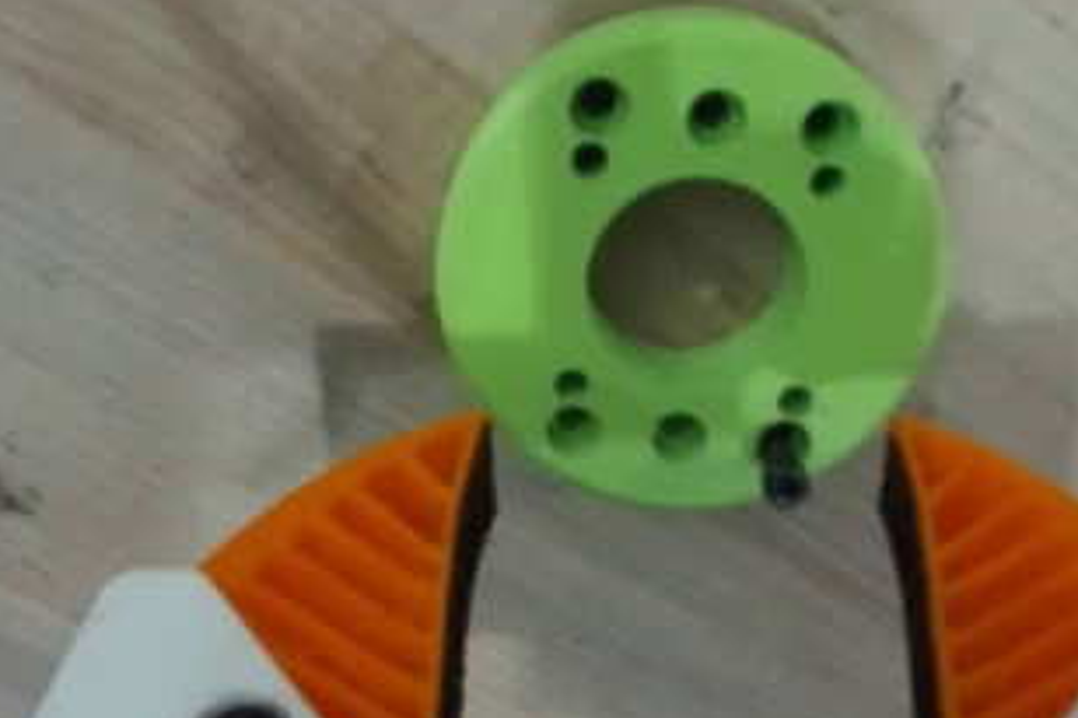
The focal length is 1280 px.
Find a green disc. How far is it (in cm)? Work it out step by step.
Position in the image: (687, 92)
Endpoints: (439, 257), (939, 257)
Size in the image = 939 - 439 = 500 px
Physical size: about 8.4 cm
Distance from the camera = focal length * physical size / size in the image = 1280 * 8.4 / 500 = 21.5 cm
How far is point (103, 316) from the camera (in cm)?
23.0
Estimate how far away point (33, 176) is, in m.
0.22
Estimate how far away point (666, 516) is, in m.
0.26
